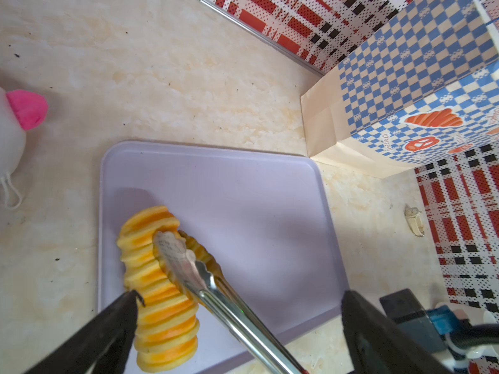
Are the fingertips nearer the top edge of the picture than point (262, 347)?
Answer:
yes
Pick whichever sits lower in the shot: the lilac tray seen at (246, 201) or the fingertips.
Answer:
the fingertips
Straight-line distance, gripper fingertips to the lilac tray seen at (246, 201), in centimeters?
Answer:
approximately 24.8 cm
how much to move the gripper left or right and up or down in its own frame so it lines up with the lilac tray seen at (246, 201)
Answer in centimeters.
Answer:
1.5 cm to the right, 9.0 cm down
